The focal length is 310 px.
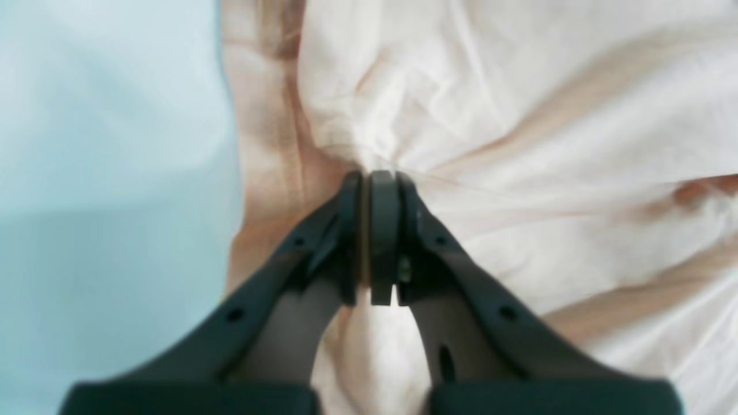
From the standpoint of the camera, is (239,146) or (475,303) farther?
(239,146)

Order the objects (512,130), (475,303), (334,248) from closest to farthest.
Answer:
1. (475,303)
2. (334,248)
3. (512,130)

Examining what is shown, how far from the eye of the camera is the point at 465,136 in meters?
0.128

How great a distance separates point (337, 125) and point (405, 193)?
39 millimetres

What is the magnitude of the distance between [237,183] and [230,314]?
7.1cm

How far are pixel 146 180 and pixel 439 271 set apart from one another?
11.0cm

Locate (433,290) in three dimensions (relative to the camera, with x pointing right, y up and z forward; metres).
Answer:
(0.016, -0.021, 0.084)

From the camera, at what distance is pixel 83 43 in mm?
106

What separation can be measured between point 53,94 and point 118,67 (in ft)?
0.080

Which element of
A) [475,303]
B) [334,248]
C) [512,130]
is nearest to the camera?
[475,303]

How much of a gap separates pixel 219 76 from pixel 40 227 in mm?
87

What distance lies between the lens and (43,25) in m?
0.103

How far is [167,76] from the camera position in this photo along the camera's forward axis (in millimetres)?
111

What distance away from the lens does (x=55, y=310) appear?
0.388ft

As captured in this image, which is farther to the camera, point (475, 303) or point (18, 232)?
point (18, 232)

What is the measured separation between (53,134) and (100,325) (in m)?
0.073

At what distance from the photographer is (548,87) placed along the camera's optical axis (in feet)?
0.423

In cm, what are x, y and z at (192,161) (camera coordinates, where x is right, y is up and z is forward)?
(-6.8, 1.9, 11.6)

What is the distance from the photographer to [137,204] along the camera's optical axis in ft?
0.381

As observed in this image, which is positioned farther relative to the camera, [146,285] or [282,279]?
[146,285]

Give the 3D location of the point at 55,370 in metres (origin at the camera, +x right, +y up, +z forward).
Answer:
(-0.127, -0.064, 0.122)

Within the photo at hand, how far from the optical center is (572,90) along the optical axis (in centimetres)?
13.0

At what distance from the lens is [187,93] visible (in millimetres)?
112
